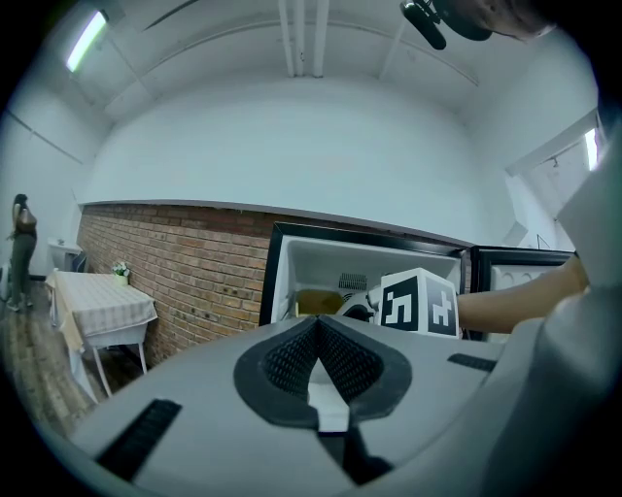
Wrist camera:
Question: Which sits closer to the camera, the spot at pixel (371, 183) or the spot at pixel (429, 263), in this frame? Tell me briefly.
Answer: The closer one is the spot at pixel (429, 263).

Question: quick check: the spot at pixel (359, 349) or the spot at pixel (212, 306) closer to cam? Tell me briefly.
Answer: That's the spot at pixel (359, 349).

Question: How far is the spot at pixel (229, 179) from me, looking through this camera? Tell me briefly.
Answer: About 28.0 in.

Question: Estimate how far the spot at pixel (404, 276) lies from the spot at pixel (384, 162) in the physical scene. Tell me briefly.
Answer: Straight line: 34.7 in.

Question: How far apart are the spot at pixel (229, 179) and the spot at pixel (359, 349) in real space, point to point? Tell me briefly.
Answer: Roughly 36.0 in.

